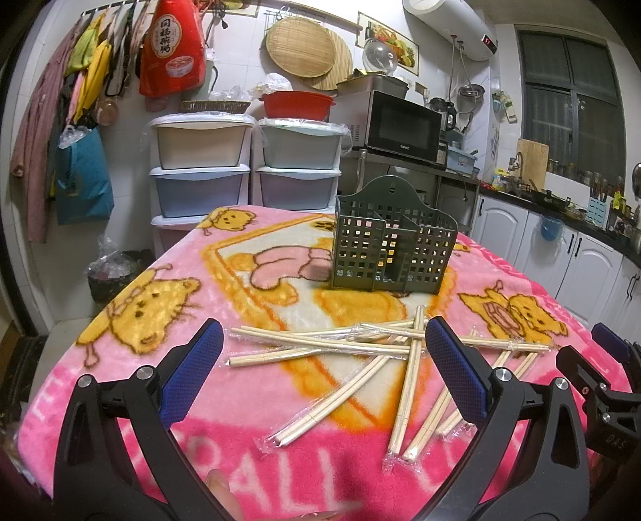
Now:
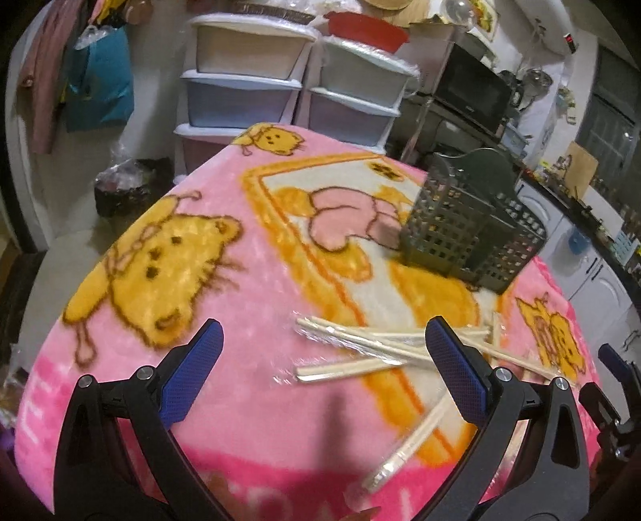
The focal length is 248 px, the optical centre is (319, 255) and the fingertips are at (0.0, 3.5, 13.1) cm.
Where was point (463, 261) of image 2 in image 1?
[382, 275]
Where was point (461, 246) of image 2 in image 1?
[373, 261]
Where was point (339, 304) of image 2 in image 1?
[267, 321]
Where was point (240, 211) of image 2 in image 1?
[200, 273]
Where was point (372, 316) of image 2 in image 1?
[294, 325]
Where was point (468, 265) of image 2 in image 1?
[389, 276]
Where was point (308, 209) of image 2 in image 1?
[252, 265]
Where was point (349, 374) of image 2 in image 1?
[270, 360]
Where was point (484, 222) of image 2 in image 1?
[386, 236]
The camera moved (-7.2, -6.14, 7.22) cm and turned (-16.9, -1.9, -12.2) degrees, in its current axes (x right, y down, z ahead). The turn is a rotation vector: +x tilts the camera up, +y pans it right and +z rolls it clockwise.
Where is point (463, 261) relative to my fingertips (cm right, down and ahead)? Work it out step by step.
Match in image 1: (382, 275)
Lens distortion: too large to triangulate
Depth by eye ≈ 26.5 cm
Right of the camera ≈ 17.4 cm
Down from the camera ≈ 0.8 cm
From the fingertips = (right, down, depth) − fingertips = (17.4, 0.8, 26.5) − (0.0, 3.5, 13.1) = (17.4, -2.7, 13.4) cm
Between the fingers? no
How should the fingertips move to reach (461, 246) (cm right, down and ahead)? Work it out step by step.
Match in image 1: (373, 261)
Lens distortion: too large to triangulate
Depth by eye ≈ 25.3 cm
Right of the camera ≈ 16.4 cm
Down from the camera ≈ -1.1 cm
From the fingertips = (right, down, depth) − fingertips = (16.4, -1.1, 25.3) − (0.0, 3.5, 13.1) = (16.4, -4.6, 12.2) cm
Between the fingers? no
